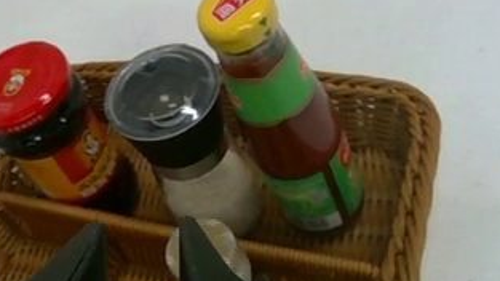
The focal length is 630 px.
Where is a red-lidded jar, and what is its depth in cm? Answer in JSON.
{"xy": [26, 94], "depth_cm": 35.7}
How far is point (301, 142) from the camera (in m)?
0.310
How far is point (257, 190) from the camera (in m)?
0.405
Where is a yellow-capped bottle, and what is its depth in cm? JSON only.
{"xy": [293, 126], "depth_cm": 30.1}
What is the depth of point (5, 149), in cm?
37.4
